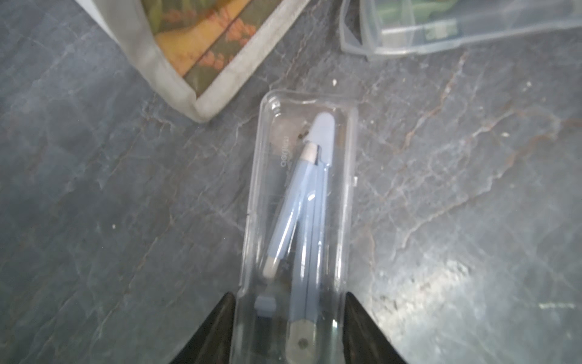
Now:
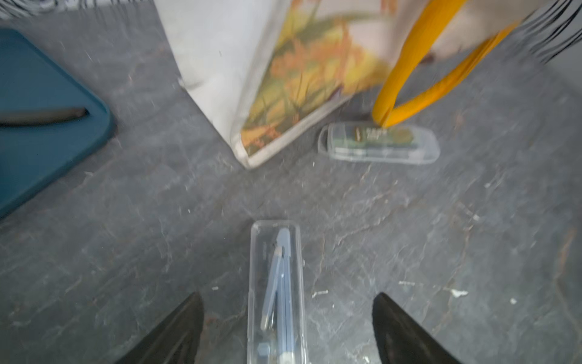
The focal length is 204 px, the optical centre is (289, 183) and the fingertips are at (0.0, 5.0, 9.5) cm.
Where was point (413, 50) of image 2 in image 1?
out of view
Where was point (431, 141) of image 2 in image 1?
out of view
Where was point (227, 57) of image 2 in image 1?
out of view
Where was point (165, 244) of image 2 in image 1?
[89, 293]
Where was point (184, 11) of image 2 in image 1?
out of view
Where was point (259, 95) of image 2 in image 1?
out of view
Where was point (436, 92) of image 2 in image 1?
out of view
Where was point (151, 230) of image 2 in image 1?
[61, 272]
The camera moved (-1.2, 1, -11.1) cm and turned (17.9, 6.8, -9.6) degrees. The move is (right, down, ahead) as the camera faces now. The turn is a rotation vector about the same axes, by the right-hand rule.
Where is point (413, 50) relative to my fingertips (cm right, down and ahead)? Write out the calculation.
Match in image 1: out of view, so can't triangulate
Depth by eye ≈ 13.4 cm
Right of the camera ≈ 8.2 cm
Down from the camera ≈ -8.2 cm
Offset = (right, down, depth) - fingertips = (8.2, -8.2, 13.4) - (0.0, 5.0, 9.5) = (8.2, -13.2, 3.9) cm
Between the fingers? no
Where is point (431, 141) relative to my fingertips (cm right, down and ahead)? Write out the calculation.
Match in image 1: out of view, so can't triangulate
Depth by eye ≈ 24.0 cm
Right of the camera ≈ 16.8 cm
Down from the camera ≈ -4.7 cm
Offset = (right, down, depth) - fingertips = (16.8, -4.7, 24.0) - (0.0, 5.0, 9.5) = (16.8, -9.7, 14.5) cm
Between the fingers? no
